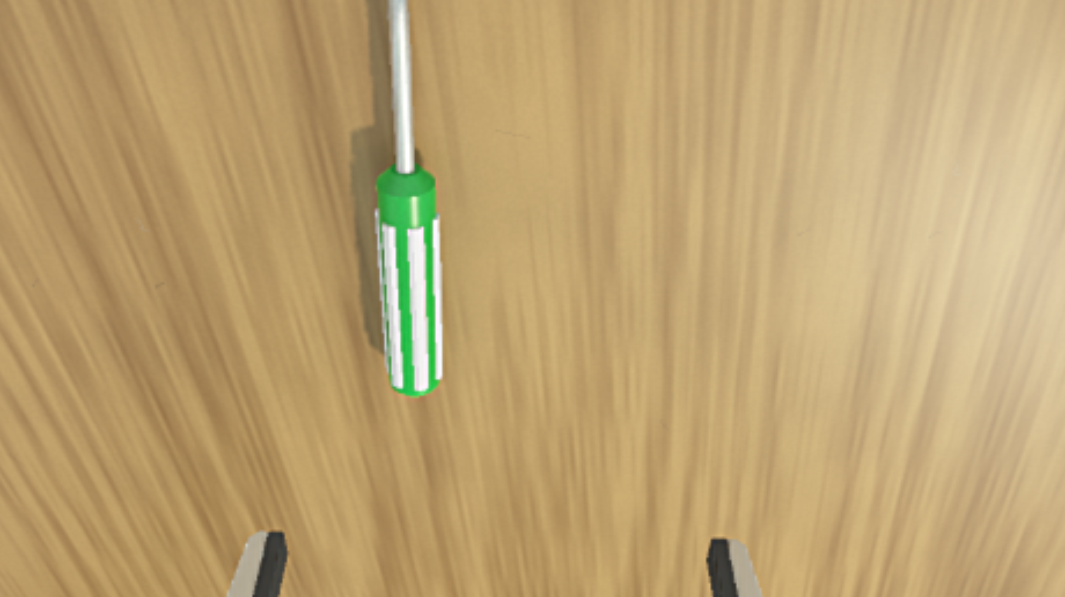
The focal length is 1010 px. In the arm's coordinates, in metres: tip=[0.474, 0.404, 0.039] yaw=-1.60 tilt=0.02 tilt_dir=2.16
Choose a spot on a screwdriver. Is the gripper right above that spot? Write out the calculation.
Screwdriver: pixel (406, 181)
Going straight down, the gripper lands at: (509, 231)
Error right in the picture ≈ -0.021 m
Error up in the picture ≈ 0.017 m
Picture right, in the arm's axes = (cos(yaw), sin(yaw)) = (cos(-1.60), sin(-1.60)) = (-0.029, -1.000)
Picture up, in the arm's axes = (-sin(yaw), cos(yaw)) = (1.000, -0.029)
Move = error right × picture right + error up × picture up = -0.021 × (-0.029, -1.000) + 0.017 × (1.000, -0.029) = (0.018, 0.021) m
New position = tip + move = (0.474, 0.404) + (0.018, 0.021) = (0.492, 0.425) m
Distance to move = √(0.018² + 0.021²) = 0.028 m
Lined up (within 0.02 m)? 0.028 ≥ 0.02, so no
